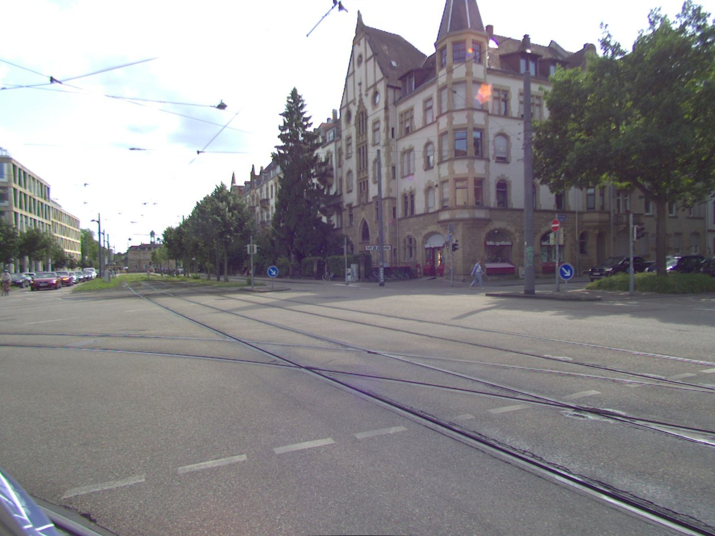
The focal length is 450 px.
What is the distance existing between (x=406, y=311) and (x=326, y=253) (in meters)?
35.1

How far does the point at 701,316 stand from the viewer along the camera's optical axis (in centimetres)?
1097

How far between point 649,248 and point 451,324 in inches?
1567

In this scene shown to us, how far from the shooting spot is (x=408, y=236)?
39.3 metres

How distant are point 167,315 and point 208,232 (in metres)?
27.9

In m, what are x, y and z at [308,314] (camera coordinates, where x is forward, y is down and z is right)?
(13.58, 1.38, -1.48)

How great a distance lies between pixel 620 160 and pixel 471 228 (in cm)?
1510

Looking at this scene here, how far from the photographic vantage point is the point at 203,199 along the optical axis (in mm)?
46237

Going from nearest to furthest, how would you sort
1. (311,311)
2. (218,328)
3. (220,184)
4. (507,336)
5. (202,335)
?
(507,336), (202,335), (218,328), (311,311), (220,184)

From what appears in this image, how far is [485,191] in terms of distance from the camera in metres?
33.5

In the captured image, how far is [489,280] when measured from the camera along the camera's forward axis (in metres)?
34.0

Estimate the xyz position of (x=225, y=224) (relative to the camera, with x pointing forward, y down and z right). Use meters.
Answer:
(37.23, -3.56, -10.95)

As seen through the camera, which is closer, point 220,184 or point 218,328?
point 218,328

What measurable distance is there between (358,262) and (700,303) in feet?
78.5

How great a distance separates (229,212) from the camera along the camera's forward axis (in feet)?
128

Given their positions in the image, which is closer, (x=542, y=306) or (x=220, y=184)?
(x=542, y=306)

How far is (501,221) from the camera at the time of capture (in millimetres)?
34628

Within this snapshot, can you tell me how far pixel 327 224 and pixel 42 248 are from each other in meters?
34.1

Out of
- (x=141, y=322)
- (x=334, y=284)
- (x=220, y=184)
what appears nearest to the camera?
(x=141, y=322)

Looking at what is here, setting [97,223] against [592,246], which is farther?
[97,223]

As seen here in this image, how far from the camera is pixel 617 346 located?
7.47m

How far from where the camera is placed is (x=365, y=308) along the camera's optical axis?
15206 millimetres

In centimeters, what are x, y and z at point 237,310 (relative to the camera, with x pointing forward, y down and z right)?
(1552, 144, -415)
